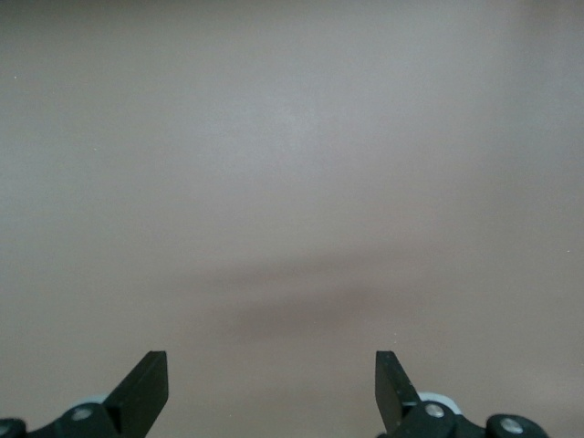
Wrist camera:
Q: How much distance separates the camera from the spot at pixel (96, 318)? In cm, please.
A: 63.3cm
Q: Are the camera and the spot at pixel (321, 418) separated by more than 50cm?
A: Yes
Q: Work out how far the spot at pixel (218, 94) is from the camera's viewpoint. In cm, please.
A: 58.9cm
